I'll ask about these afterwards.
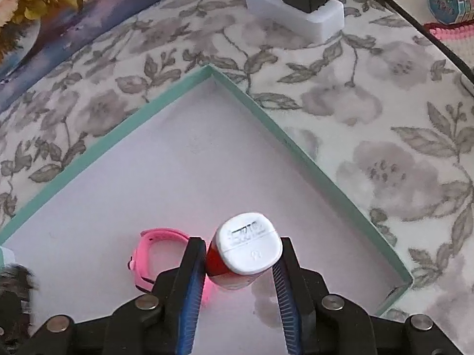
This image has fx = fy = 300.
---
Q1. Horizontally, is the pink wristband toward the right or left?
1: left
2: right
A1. 1

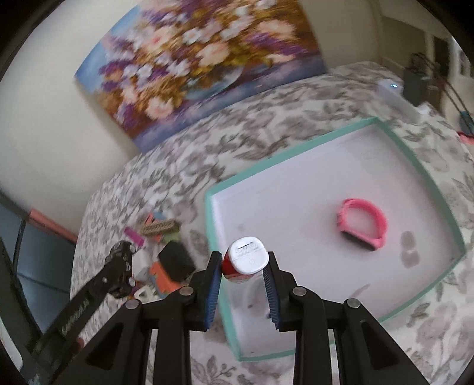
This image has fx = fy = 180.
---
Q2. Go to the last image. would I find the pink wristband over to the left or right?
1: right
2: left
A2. 1

